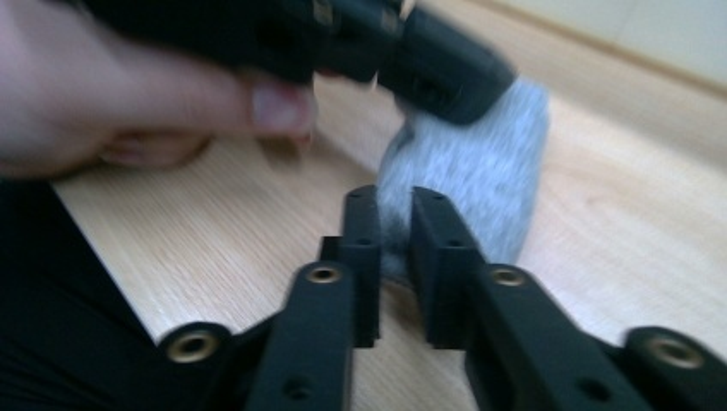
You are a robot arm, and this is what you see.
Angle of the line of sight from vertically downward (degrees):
33°
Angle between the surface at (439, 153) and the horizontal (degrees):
16°
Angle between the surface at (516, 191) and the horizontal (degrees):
31°
